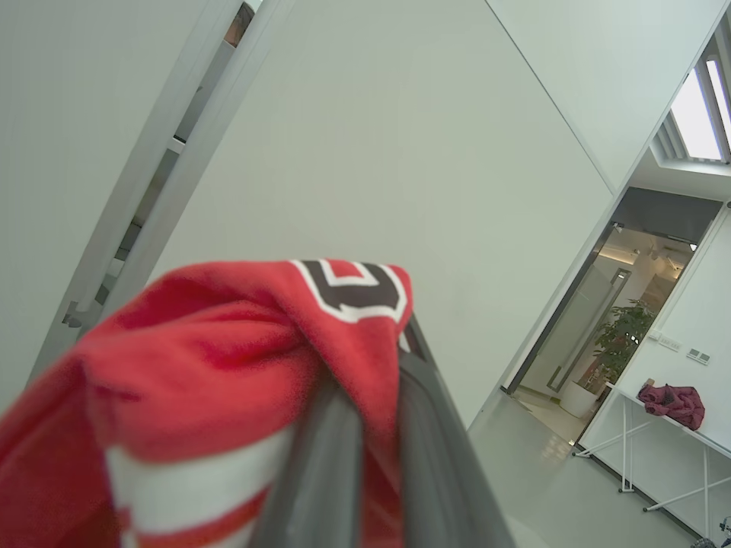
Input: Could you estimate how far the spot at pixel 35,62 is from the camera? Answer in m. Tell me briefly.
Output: Maybe 0.4 meters.
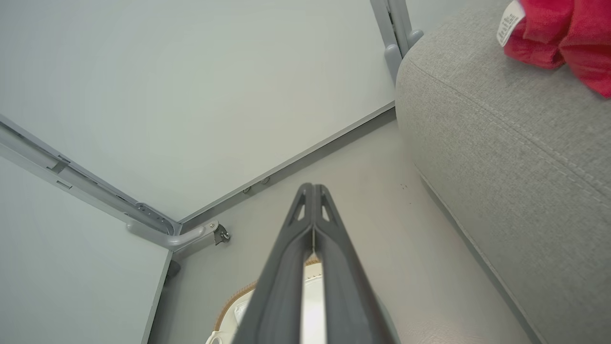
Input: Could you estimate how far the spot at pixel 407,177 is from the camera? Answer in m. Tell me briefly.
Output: Maybe 0.6 meters.
